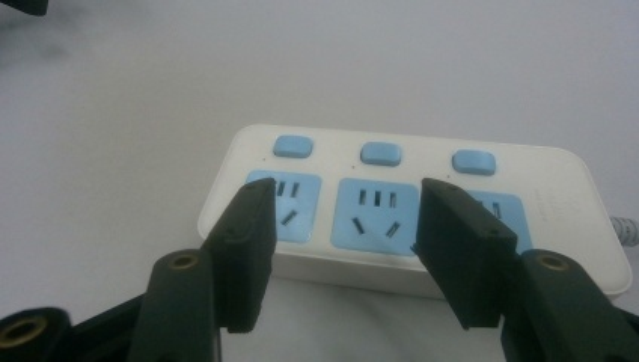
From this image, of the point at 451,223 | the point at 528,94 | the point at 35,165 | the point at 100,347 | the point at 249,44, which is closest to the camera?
the point at 100,347

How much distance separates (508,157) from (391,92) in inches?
3.89

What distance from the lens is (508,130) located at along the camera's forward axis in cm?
20.2

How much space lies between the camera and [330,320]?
0.457ft

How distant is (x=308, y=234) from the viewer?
0.429 ft

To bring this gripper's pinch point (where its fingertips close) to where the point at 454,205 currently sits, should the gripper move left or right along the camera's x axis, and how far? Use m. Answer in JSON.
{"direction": "right", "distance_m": 0.025}

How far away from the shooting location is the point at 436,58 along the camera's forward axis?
0.249 m

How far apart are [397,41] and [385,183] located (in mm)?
169

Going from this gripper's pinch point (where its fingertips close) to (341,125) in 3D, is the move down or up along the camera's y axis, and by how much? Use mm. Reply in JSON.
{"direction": "up", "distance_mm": 41}

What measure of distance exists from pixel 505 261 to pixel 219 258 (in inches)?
2.38

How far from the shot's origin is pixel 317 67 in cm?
24.8

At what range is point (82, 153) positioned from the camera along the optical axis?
0.204 m

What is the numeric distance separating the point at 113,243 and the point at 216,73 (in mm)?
144

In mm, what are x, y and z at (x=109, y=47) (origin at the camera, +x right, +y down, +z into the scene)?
(-179, -114, 277)

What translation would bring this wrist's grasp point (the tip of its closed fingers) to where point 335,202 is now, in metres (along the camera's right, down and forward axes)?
(-0.002, 0.003, 0.027)

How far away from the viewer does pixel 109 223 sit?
0.172m

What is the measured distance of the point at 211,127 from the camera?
0.699ft

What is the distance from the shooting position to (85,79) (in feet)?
0.823

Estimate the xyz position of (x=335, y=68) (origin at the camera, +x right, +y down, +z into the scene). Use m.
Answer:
(0.012, -0.084, 0.246)

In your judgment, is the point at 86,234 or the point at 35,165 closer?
the point at 86,234

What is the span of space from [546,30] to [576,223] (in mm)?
212

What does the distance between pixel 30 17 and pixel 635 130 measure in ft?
1.631

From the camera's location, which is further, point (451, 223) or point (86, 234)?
point (86, 234)

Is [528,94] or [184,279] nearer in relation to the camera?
[184,279]

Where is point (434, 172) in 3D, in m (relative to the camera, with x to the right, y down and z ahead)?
(0.052, -0.004, 0.146)

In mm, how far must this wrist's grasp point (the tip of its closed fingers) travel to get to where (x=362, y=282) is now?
46

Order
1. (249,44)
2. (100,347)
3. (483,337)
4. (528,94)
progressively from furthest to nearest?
(249,44) → (528,94) → (483,337) → (100,347)
